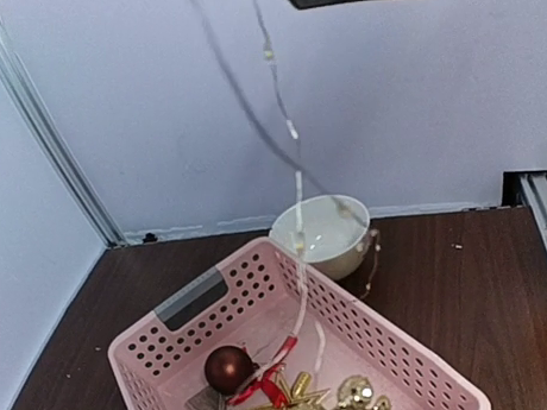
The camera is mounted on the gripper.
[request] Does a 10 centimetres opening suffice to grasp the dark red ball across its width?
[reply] yes
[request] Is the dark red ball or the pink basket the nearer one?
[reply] Weighing the dark red ball against the pink basket for camera distance, the nearer is the dark red ball.
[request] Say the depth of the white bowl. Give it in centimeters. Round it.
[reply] In camera coordinates, the white bowl has a depth of 49 centimetres.
